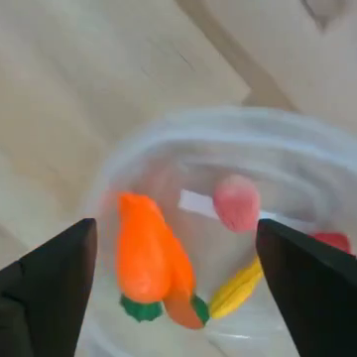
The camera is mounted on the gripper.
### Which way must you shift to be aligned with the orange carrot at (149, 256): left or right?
left

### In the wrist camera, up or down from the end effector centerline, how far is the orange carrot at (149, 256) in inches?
down: 1.5 inches

